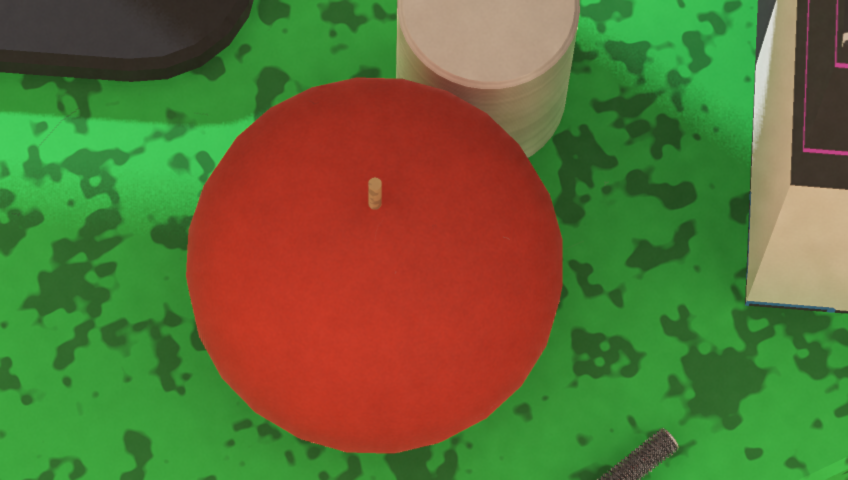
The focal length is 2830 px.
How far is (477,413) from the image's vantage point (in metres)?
0.56

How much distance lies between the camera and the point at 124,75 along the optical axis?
0.62 m

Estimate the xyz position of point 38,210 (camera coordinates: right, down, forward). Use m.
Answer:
(-0.083, -0.006, 0.611)

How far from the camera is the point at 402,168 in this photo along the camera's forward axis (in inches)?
21.33

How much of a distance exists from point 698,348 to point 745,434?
0.02m

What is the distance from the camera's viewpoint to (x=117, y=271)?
607 mm

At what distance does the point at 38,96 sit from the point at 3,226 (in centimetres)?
3.1

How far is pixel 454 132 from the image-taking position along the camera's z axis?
0.55 meters

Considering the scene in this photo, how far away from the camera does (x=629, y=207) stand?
0.61 metres

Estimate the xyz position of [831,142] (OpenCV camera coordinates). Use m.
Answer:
(0.075, -0.018, 0.519)

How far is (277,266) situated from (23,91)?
0.11 m

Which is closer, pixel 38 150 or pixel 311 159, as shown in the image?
pixel 311 159

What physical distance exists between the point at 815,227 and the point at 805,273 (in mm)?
27

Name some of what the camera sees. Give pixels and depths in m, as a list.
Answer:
- cylinder (494, 58): 0.575 m

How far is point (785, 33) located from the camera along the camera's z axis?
0.57 meters

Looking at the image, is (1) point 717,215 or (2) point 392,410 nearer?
(2) point 392,410

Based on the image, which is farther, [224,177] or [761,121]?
[761,121]

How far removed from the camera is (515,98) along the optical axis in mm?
580
